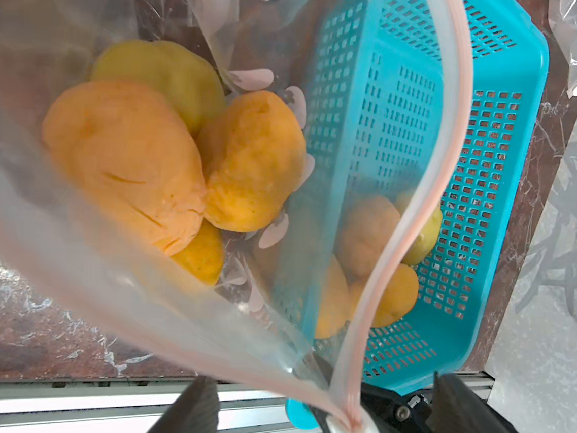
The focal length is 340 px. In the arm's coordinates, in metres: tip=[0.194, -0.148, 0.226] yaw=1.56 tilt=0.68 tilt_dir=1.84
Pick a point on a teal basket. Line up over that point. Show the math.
Teal basket: pixel (383, 96)
Where the gripper would land: (148, 201)
Offset right in the picture ~ 0.243 m
Offset up in the picture ~ 0.068 m
Picture right, in the arm's axes = (cos(yaw), sin(yaw)) = (cos(1.56), sin(1.56)) = (0.011, 1.000)
Picture up, in the arm's axes = (-sin(yaw), cos(yaw)) = (-1.000, 0.011)
Move = offset right * picture right + offset up * picture up = 0.243 * (0.011, 1.000) + 0.068 * (-1.000, 0.011) = (-0.065, 0.244) m
New position = tip + move = (0.194, -0.148) + (-0.065, 0.244) = (0.129, 0.096) m
Length of the move = sqrt((-0.065)**2 + 0.244**2) = 0.253 m
Lined up already (within 0.02 m)? 0.253 >= 0.02, so no
